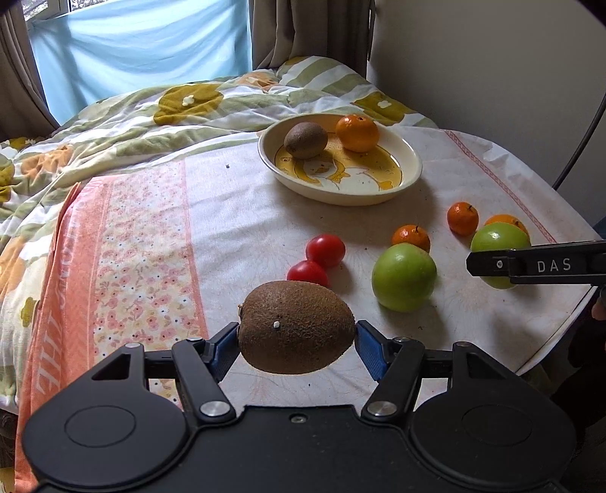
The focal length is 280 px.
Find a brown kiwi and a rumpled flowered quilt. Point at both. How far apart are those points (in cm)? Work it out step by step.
Brown kiwi: pixel (297, 326), depth ≈ 12.1 cm
Rumpled flowered quilt: pixel (114, 125), depth ≈ 77.1 cm
Difference across the image ≈ 84.6 cm
Depth difference = 77.1 - 12.1 = 65.0 cm
Distance = sqrt(difference across the image^2 + depth difference^2) = sqrt(84.6^2 + 65.0^2) = 106.7 cm
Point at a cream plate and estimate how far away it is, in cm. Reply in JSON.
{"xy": [411, 167], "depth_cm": 30.9}
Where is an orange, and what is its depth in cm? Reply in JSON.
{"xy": [357, 133], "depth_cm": 32.3}
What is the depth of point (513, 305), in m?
0.223
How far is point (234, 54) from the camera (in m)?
1.147
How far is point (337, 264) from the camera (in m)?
0.246
